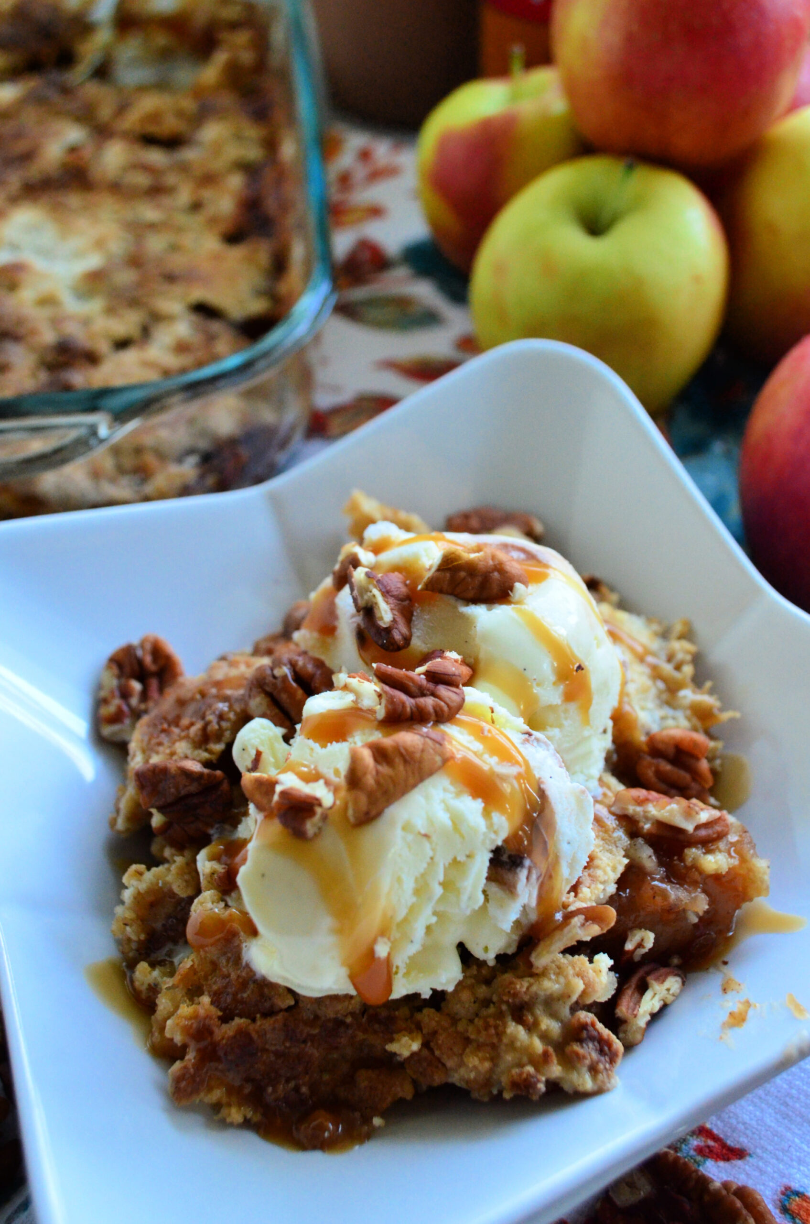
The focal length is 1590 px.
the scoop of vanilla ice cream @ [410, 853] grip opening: 6.0 cm
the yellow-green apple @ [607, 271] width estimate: 6.7 cm
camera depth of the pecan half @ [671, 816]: 30.0 cm
